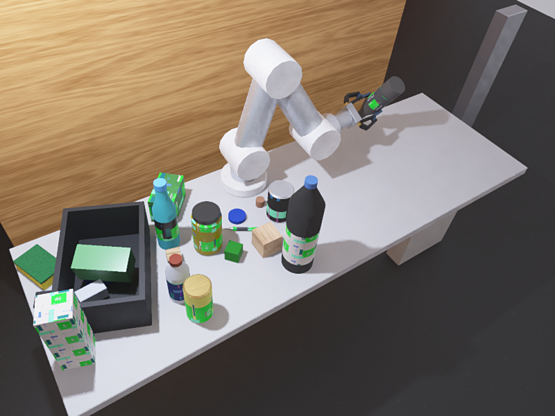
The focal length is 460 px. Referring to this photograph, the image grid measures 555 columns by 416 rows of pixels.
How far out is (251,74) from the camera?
1214 millimetres

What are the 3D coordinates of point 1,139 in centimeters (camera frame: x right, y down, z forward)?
(-74.6, -18.5, 124.8)

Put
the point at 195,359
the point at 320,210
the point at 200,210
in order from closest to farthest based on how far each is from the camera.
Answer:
the point at 320,210 → the point at 200,210 → the point at 195,359

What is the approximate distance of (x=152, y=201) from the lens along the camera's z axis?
4.145 feet

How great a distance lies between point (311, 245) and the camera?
1161mm

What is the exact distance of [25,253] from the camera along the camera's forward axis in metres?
1.180

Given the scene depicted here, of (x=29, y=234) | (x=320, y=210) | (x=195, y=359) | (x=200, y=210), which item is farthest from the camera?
(x=195, y=359)

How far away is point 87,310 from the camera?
3.309 feet

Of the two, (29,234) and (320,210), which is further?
(29,234)

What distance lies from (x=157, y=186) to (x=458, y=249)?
5.664 feet

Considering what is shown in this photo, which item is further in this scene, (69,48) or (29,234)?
(29,234)

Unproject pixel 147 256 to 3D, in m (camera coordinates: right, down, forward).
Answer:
(-0.328, 0.122, 1.164)

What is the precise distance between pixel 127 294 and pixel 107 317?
0.381 feet

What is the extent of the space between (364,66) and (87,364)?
1.511m

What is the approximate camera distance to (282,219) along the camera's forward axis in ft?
4.407

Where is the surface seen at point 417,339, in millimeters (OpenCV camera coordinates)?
(596, 560, 1965)

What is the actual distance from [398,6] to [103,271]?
1462 millimetres

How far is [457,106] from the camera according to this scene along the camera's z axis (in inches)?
103.43

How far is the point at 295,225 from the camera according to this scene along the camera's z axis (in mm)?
1103

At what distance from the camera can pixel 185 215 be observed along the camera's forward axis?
134.9 centimetres

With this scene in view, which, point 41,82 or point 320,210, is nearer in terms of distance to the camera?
point 320,210

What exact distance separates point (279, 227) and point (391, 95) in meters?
0.549

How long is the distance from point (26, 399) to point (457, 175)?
173.4 cm
